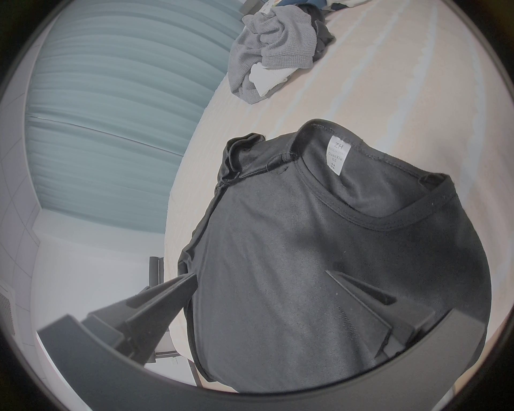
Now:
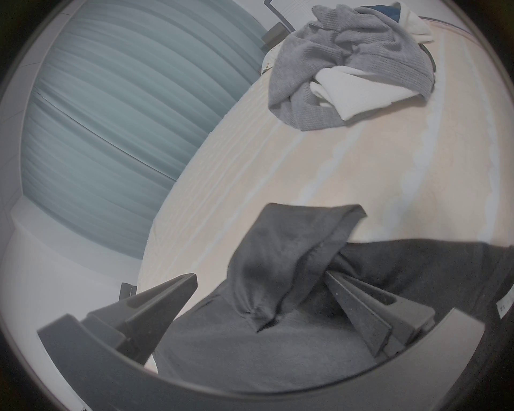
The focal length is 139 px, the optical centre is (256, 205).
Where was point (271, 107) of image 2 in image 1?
[233, 92]
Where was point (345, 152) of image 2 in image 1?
[261, 114]
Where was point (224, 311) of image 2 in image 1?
[215, 205]
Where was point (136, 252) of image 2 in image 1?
[159, 228]
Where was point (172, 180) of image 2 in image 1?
[179, 156]
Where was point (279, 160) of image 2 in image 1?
[239, 124]
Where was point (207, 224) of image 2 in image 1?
[208, 171]
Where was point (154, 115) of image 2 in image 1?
[151, 102]
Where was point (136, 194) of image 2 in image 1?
[150, 175]
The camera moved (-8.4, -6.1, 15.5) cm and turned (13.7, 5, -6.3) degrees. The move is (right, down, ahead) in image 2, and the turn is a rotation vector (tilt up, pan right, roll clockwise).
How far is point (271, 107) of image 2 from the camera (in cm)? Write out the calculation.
Match in image 1: (233, 92)
Lens distortion: too large to triangulate
Depth ≈ 20.2 cm
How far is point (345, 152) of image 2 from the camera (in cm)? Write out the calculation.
Match in image 1: (261, 114)
Lens distortion: too large to triangulate
Depth ≈ 11.7 cm
